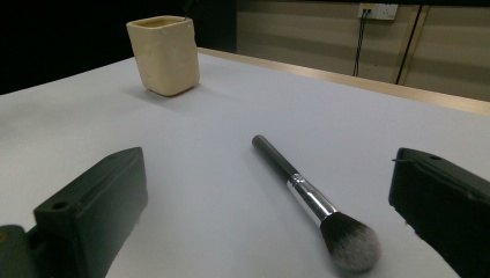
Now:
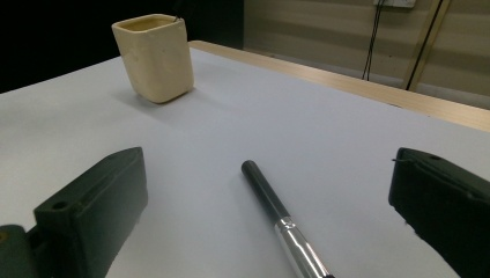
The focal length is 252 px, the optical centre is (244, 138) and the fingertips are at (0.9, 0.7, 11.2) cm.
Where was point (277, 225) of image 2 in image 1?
[289, 181]
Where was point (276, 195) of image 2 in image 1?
[286, 159]
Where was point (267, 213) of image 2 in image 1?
[279, 175]
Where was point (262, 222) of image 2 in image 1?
[275, 185]
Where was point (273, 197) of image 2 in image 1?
[283, 161]
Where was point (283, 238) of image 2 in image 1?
[296, 190]
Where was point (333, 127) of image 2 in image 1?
[331, 111]
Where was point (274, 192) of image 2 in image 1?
[284, 158]
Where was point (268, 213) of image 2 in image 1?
[280, 175]
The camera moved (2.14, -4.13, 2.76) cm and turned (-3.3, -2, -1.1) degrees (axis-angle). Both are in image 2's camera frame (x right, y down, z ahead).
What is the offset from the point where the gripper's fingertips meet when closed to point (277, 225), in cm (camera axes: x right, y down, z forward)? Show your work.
Match in image 1: (289, 181)
Lens distortion: small
Without the rotation = (289, 181) rotated by (3.3, 2, 1.1) degrees = (297, 167)
Shift in y = 167 - 225 = -58 px
Pixels from centre = 167 - 138 = 29 px
Depth = (focal length × move down - pixels from centre × move ahead) / shift = (252 × (-4.13) - 29 × 2.76) / (-58) = (-1040.76 - 80.04) / (-58) = -1120.8 / (-58) = 19.3 cm
Right of the camera = (x - centre x) × depth / focal length = (277 - 244) × 19.3 / 252 = 2.5 cm
Down from the camera = (y - centre y) × depth / focal length = (225 - 138) × 19.3 / 252 = 6.7 cm
From the fingertips = (right, down, depth) - fingertips = (2.5, 6.7, 19.3) - (0.9, 0.7, 11.2) = (1.6, 6.0, 8.1) cm
Between the fingers? no
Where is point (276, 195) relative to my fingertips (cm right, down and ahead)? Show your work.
Match in image 1: (286, 159)
Lens distortion: small
Without the rotation = (286, 159) rotated by (3.3, 2, 1.1) degrees = (295, 145)
Shift in y = 145 - 195 = -50 px
Pixels from centre = 145 - 138 = 7 px
Depth = (focal length × move down - pixels from centre × move ahead) / shift = (252 × (-4.13) - 7 × 2.76) / (-50) = (-1040.76 - 19.32) / (-50) = -1060.08 / (-50) = 21.2 cm
Right of the camera = (x - centre x) × depth / focal length = (276 - 244) × 21.2 / 252 = 2.7 cm
Down from the camera = (y - centre y) × depth / focal length = (195 - 138) × 21.2 / 252 = 4.8 cm
From the fingertips = (right, down, depth) - fingertips = (2.7, 4.8, 21.2) - (0.9, 0.7, 11.2) = (1.8, 4.1, 10.0) cm
Between the fingers? no
